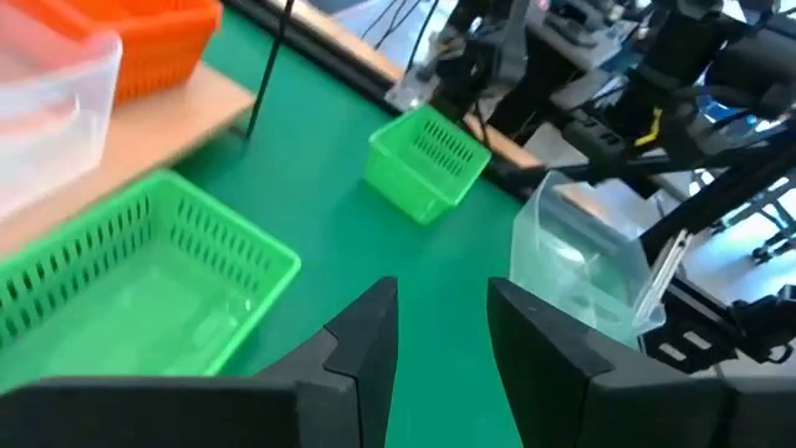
The gripper's remaining advance to be level with the red basket at pixel <164, 29> is 8.2 inches.
Relative to the gripper, the green basket at pixel <142, 290> is on the left.
I need to move sideways to line up with the red basket at pixel <164, 29>, and the move is 6.9 inches to the left.
In the tool frame, the red basket at pixel <164, 29>'s up/down displacement from the approach line is 3.6 inches up.
To be level with the green basket at pixel <142, 290>, the gripper must still advance 5.3 inches.
